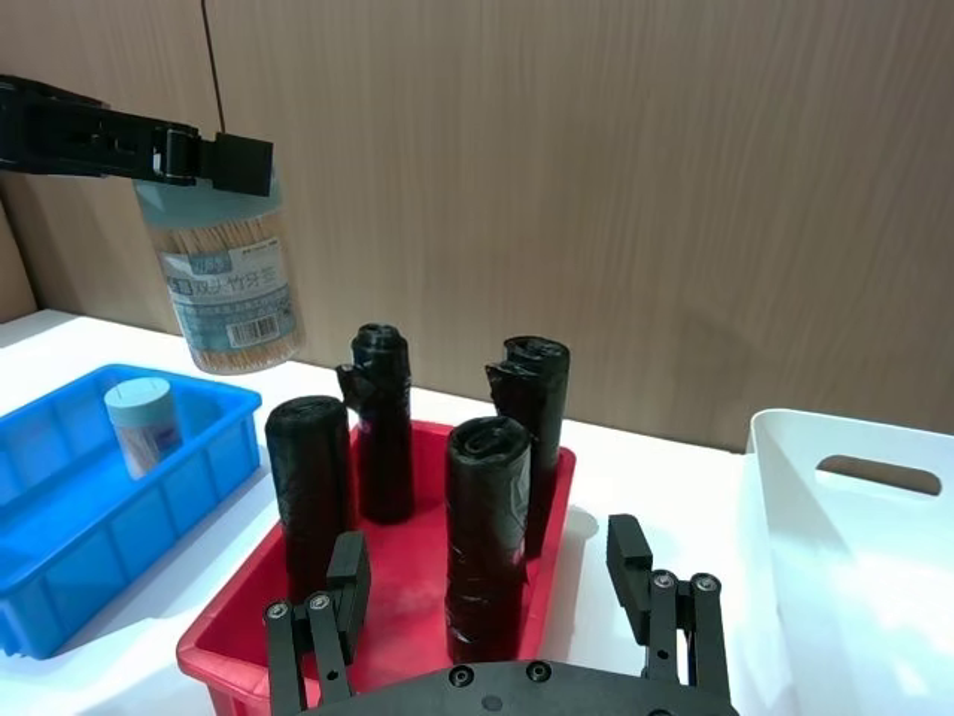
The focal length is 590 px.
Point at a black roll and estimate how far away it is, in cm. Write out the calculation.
Position in the image: (488, 448)
Edge pixels: (449, 539), (523, 539)
Apparent span = 523 - 449 = 74 px
Real span ≈ 4.1 cm
Depth = focal length · real span / apparent span = 590 · 4.1 / 74 = 32.7 cm
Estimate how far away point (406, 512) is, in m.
0.473
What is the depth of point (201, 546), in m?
0.450
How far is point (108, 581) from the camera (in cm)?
39.0
